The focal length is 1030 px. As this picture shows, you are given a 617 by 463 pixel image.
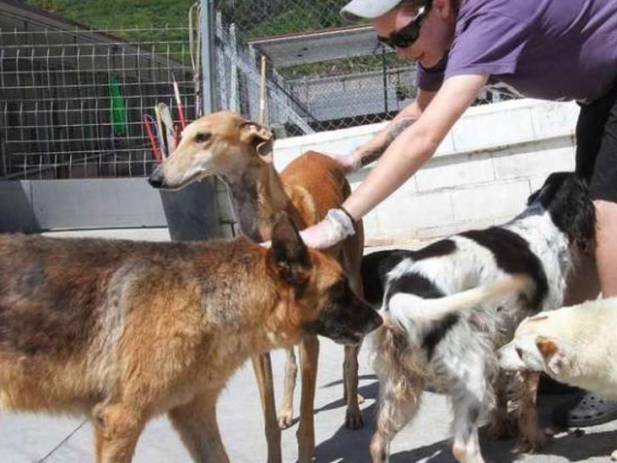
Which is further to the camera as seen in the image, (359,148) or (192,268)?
(359,148)

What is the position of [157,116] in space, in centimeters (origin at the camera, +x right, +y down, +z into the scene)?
(-127, -97, 873)

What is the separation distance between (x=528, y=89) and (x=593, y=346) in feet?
3.45

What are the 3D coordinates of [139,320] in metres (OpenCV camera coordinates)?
(-0.54, 0.28, 3.32)

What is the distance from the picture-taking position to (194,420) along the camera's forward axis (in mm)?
3654

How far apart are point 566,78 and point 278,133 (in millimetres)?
6891

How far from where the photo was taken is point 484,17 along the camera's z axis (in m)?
3.62

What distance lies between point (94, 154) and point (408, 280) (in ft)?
33.4

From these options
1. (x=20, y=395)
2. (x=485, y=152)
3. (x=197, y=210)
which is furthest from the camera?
(x=485, y=152)

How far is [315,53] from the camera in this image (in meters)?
13.5

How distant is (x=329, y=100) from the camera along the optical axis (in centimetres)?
1228

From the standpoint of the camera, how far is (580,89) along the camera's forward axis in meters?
4.08

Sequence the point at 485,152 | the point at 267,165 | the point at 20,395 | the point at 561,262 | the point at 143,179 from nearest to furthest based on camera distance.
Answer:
the point at 20,395 → the point at 561,262 → the point at 267,165 → the point at 485,152 → the point at 143,179

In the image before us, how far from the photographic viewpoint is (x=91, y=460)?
440 cm

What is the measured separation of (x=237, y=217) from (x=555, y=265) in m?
1.55

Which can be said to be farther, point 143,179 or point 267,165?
point 143,179

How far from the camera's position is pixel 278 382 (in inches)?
226

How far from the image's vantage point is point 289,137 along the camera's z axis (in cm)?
1076

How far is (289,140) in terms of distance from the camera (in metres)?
10.1

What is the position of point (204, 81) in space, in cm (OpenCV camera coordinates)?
(-97, -140, 971)

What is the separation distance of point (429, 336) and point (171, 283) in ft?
3.03

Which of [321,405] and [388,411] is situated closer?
[388,411]

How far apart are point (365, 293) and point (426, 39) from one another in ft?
3.63
